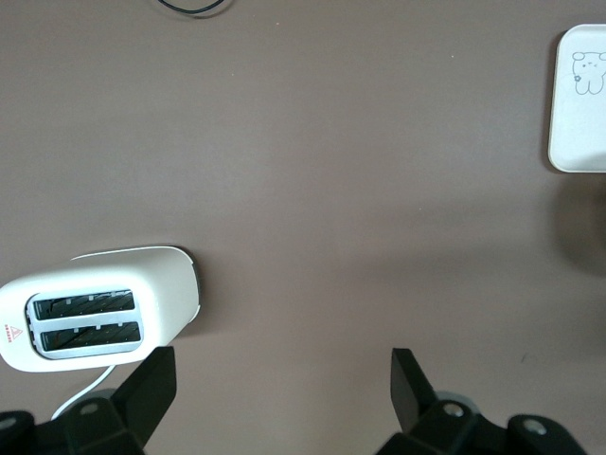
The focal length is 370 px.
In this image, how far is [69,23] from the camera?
566 millimetres

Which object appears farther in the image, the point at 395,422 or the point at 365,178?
the point at 395,422

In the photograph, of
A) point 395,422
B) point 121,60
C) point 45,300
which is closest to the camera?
point 45,300

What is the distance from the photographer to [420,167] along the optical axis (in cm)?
58.9

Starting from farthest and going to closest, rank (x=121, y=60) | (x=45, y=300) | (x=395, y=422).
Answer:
1. (x=395, y=422)
2. (x=121, y=60)
3. (x=45, y=300)

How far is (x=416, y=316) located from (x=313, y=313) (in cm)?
17.2

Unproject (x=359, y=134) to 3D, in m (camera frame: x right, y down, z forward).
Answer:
(0.085, -0.155, 0.584)

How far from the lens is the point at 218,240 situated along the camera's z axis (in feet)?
1.979

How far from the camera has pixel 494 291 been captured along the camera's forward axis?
610 mm

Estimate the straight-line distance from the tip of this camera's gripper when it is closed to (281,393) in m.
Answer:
0.516

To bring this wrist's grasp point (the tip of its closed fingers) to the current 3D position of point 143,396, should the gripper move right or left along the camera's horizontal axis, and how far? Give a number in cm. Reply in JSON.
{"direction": "left", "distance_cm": 4.4}

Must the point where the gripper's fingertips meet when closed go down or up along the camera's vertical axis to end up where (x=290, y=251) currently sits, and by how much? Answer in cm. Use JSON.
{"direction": "up", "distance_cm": 2.9}

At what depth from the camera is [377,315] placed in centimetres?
61.5

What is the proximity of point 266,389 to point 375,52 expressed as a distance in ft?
1.907

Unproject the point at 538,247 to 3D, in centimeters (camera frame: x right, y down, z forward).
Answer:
(38.4, 2.7, 60.2)

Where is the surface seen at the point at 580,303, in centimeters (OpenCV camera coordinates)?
(46.3, 12.1, 61.2)

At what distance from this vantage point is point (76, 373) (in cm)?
62.7

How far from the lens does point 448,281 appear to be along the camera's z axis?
60.9 cm

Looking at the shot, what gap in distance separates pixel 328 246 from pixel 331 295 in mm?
82

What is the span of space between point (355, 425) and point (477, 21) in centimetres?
69.1

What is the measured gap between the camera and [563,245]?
601mm

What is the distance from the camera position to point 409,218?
598mm

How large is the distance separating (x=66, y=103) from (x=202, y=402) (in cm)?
54.2

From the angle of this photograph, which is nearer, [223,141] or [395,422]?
[223,141]

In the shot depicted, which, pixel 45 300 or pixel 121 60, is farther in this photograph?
pixel 121 60

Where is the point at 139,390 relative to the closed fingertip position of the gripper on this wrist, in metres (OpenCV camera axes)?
(-0.043, -0.011, -0.047)

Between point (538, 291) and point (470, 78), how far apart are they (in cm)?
36.8
